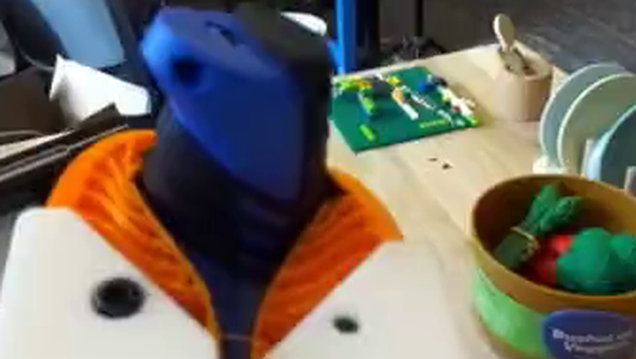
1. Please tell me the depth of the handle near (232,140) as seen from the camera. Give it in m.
0.163m.
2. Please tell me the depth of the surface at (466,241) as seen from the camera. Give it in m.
0.684m.
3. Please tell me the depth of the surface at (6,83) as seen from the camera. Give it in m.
1.038m.
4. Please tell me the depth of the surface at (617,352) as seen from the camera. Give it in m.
0.527m.
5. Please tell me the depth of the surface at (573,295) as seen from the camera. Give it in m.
0.538m.
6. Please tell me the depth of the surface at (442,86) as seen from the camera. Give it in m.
0.906m.
